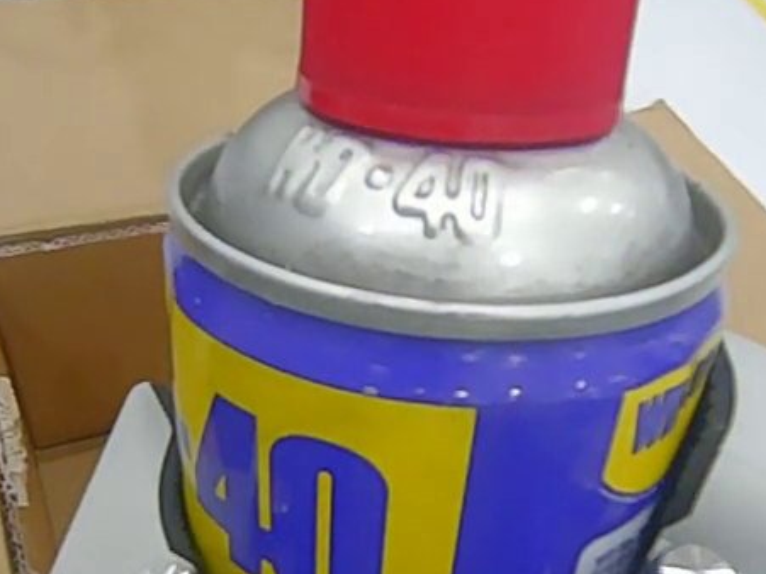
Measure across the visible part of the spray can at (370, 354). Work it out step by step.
Actual span ~ 5.8 cm
Edge pixels: (174, 354), (712, 354)
Span in pixels = 712 - 174 = 538 px
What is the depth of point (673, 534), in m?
0.091
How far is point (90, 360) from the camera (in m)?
0.398
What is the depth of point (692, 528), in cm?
9.0
